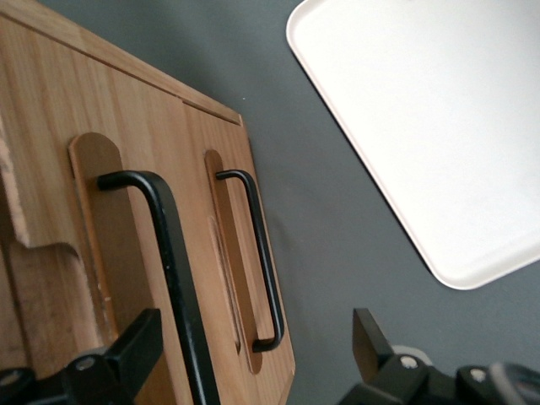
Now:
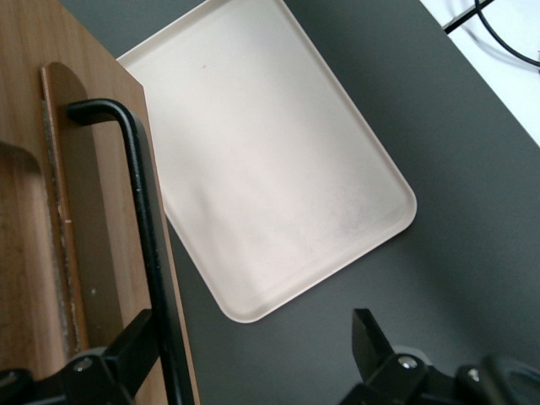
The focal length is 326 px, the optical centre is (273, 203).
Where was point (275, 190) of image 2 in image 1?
[504, 145]
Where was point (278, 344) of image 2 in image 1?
[498, 313]
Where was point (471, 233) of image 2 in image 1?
out of view
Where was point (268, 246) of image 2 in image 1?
[492, 209]
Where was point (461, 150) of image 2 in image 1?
out of view
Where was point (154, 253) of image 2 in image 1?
moved
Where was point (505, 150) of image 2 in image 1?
out of view
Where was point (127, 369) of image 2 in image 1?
on the gripper
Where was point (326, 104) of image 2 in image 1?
out of view
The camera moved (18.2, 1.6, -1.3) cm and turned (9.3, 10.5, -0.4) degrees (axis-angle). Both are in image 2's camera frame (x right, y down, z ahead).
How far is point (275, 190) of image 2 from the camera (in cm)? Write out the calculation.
In image 1: (504, 145)
Lens distortion: small
With the camera's turn undone = (504, 145) rotated by (-9.3, -10.5, 0.4) degrees = (421, 203)
Disparity in x = 421 - 275 = 146 px
Pixels from centre = 421 - 273 = 148 px
Depth = (focal length * move right - pixels from centre * move ahead) / disparity = (326 * 18.2 - 148 * (-1.3)) / 146 = (5933.2 - (-192.4)) / 146 = 6125.6 / 146 = 42.0 cm
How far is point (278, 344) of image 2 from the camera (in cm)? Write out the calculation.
In image 1: (498, 313)
Lens distortion: small
With the camera's turn undone = (498, 313) rotated by (-9.3, -10.5, 0.4) degrees = (429, 362)
Disparity in x = 429 - 278 = 151 px
Pixels from centre = 429 - 273 = 156 px
Depth = (focal length * move right - pixels from centre * move ahead) / disparity = (326 * 18.2 - 156 * (-1.3)) / 151 = (5933.2 - (-202.8)) / 151 = 6136 / 151 = 40.6 cm
